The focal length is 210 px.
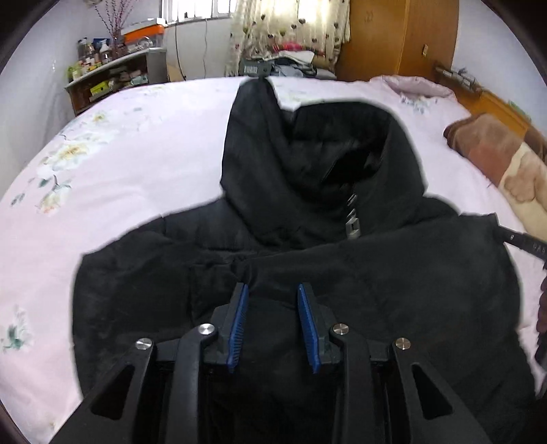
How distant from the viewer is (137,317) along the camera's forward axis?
3.63 inches

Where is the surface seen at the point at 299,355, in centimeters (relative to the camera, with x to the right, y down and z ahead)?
(1.5, 6.1, 9.2)

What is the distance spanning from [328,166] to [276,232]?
0.09 metres

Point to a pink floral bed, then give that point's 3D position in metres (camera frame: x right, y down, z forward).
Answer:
(144, 154), at (-0.204, -0.130, 0.281)

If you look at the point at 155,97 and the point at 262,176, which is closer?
the point at 262,176

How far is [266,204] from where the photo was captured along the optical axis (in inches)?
7.24

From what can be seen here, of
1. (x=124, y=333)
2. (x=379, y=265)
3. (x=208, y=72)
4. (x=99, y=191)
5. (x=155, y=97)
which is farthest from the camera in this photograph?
(x=208, y=72)

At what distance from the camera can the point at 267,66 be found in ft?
3.70

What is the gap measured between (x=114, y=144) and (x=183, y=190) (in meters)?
0.23

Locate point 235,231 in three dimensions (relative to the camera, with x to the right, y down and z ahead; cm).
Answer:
(-2.9, -0.2, 17.6)

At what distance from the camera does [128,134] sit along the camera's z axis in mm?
324

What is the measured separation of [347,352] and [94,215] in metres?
0.29

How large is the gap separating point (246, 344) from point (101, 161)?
0.37m

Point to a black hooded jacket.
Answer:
(308, 191)

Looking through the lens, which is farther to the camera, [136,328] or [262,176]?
[262,176]

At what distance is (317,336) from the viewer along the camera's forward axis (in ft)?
0.25

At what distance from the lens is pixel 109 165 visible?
25.6 centimetres

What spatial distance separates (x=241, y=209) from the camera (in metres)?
0.19

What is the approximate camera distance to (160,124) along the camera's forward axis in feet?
1.17
